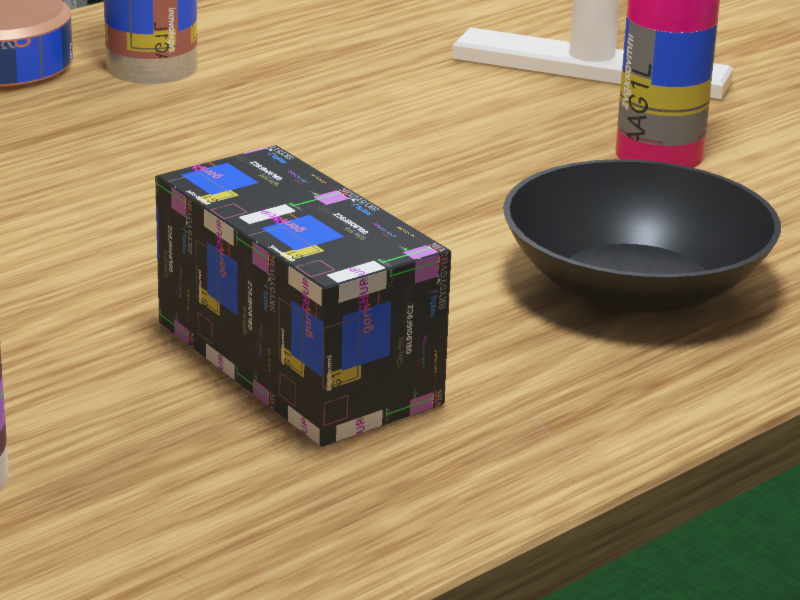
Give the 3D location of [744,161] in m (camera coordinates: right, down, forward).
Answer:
(0.183, -0.073, 1.114)

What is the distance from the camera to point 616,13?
119.9 centimetres

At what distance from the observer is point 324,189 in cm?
89.1

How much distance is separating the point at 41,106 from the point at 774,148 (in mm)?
399

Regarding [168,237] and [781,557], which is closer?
[168,237]

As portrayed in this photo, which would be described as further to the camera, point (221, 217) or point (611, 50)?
point (611, 50)

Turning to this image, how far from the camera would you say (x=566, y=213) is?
1.009 metres

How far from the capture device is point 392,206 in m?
1.050

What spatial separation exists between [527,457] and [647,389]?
7.9cm

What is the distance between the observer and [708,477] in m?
0.853

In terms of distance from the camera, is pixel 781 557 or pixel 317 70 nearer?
pixel 317 70

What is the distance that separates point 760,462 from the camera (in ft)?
2.873

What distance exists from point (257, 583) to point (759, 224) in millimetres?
339

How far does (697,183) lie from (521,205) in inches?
3.57

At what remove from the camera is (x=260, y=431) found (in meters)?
0.853

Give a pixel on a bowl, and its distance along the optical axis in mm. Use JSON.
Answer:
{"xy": [640, 232], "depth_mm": 1014}

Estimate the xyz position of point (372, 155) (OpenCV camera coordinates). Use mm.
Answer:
(-14, -76, 1107)

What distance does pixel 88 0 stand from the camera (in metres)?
2.848
